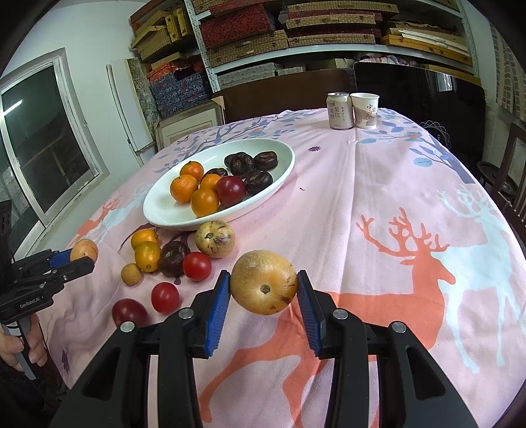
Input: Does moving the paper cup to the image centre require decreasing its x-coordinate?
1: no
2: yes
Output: 2
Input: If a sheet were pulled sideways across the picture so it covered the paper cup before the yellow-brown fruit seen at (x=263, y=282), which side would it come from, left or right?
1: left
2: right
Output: 2
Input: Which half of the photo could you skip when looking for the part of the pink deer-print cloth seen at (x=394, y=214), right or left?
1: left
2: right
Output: 1
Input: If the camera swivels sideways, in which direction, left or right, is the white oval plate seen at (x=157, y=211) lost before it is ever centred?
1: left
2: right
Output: 2
